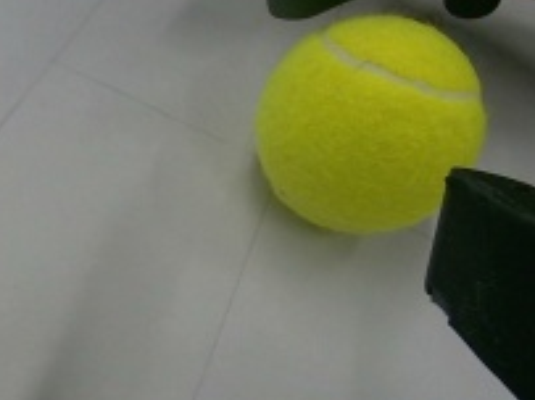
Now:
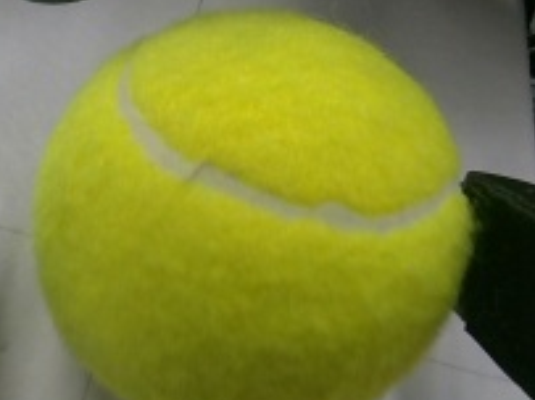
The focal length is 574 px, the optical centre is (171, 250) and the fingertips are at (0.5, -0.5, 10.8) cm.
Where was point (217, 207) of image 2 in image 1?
[370, 78]
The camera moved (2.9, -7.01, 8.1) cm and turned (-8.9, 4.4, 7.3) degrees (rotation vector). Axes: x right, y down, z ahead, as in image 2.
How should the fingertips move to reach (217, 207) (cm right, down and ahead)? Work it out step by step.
Match in image 1: (370, 78)
Lens distortion: small
Corrected for the turn = (370, 78) rotated by (8.9, -4.4, -7.3) degrees = (303, -42)
Disparity in y = -42 - 207 = -249 px
Pixels from centre = -42 - 250 = -292 px
Depth = (focal length * move down - pixels from centre * move ahead) / disparity = (574 * (-7.01) - (-292) * 8.1) / (-249) = (-4023.74 - (-2365.2)) / (-249) = -1658.54 / (-249) = 6.7 cm
Right of the camera = (x - centre x) * depth / focal length = (217 - 171) * 6.7 / 574 = 0.5 cm
Down from the camera = (y - centre y) * depth / focal length = (207 - 250) * 6.7 / 574 = -0.5 cm
Offset = (right, down, depth) - fingertips = (0.5, -0.5, 6.7) - (0.5, -0.5, 10.8) = (0.0, 0.0, -4.1) cm
Is that point where the fingertips would close? maybe
